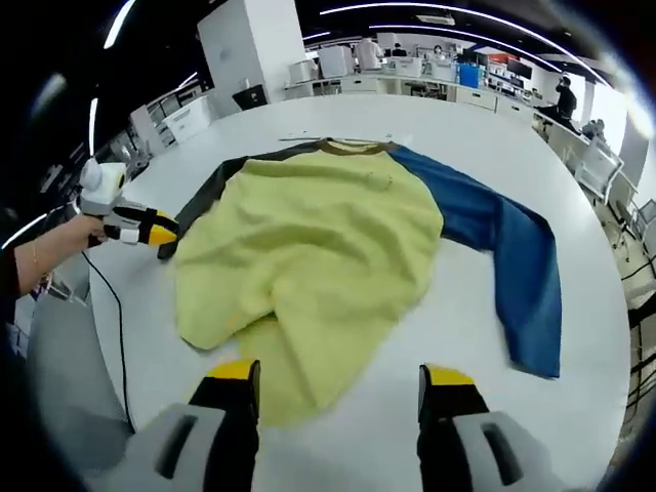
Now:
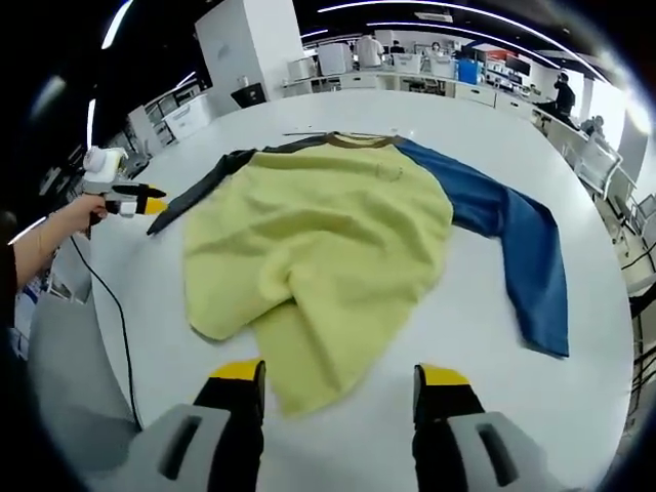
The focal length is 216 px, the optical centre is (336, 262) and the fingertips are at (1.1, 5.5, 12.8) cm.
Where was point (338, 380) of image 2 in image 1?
[314, 398]
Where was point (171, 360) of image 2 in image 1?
[163, 366]
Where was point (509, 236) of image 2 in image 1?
[502, 249]
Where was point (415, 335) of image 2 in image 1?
[394, 356]
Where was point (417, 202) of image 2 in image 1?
[404, 214]
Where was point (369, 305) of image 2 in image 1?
[348, 324]
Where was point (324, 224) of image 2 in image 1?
[309, 238]
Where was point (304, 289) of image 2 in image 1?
[284, 305]
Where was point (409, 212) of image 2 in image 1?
[394, 225]
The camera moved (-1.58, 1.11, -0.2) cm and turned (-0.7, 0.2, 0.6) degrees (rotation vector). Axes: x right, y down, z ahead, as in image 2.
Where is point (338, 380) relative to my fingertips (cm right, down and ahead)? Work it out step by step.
In image 1: (314, 398)
Lens distortion: too large to triangulate
Depth by eye ≈ 12.8 cm
Right of the camera ≈ 0.1 cm
Down from the camera ≈ 7.8 cm
From the fingertips = (right, down, depth) − fingertips = (0.1, 7.8, 12.8) − (1.1, 5.5, 12.8) = (-1.0, 2.3, 0.0) cm
Between the fingers? no
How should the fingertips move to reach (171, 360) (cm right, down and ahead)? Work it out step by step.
In image 1: (163, 366)
Lens distortion: too large to triangulate
Depth by eye ≈ 14.8 cm
Right of the camera ≈ -16.0 cm
Down from the camera ≈ 9.4 cm
From the fingertips = (right, down, depth) − fingertips = (-16.0, 9.4, 14.8) − (1.1, 5.5, 12.8) = (-17.1, 3.9, 2.0) cm
Between the fingers? no
